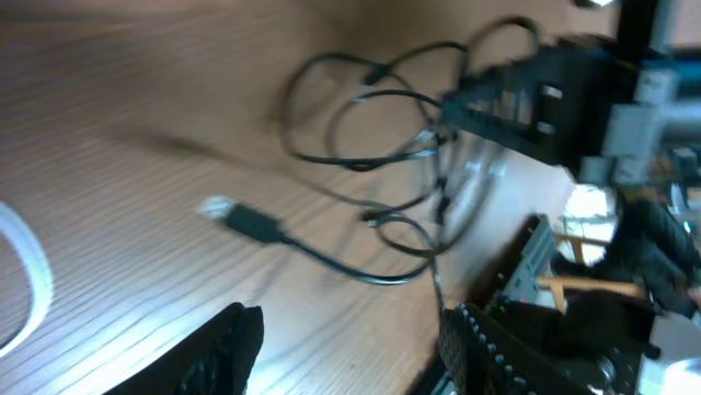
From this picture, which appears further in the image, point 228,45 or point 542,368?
point 228,45

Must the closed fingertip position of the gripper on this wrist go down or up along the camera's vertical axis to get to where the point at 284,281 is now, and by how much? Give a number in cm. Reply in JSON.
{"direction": "down", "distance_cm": 3.1}

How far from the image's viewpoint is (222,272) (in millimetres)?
247

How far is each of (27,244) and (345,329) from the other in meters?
0.227

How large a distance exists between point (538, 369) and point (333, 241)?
0.251 metres

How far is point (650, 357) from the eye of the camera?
11.38 inches

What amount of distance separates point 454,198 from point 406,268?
0.113 metres

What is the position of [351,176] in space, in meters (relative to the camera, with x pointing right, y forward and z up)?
(-0.002, 0.324, 0.020)

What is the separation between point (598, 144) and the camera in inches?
7.01

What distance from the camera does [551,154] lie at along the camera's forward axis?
203 mm

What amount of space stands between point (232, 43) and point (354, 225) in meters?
0.176

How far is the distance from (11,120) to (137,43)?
0.258 feet

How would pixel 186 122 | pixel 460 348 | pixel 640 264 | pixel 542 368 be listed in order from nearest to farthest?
pixel 542 368 → pixel 460 348 → pixel 186 122 → pixel 640 264

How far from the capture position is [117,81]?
21.0 centimetres

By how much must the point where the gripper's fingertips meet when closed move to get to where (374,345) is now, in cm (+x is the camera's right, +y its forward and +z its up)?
(2.1, 23.9, -10.4)

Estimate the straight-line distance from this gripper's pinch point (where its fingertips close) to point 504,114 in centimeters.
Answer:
17.2

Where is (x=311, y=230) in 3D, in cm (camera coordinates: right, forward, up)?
(-3.4, 29.5, -2.7)

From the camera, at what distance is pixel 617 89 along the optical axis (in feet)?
0.564

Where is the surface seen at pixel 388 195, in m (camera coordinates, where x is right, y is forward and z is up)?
(0.035, 0.353, 0.002)

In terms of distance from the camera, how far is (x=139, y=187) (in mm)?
216

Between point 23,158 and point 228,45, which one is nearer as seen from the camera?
point 23,158

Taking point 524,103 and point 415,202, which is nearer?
point 524,103

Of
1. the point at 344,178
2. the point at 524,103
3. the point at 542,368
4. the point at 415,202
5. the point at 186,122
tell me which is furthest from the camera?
the point at 415,202

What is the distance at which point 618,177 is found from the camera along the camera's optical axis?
0.587 ft

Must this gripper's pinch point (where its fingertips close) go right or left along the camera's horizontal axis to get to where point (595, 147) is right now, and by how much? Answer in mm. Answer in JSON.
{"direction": "right", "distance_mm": 125}

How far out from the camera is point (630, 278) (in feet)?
5.204

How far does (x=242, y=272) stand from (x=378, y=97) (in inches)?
8.15
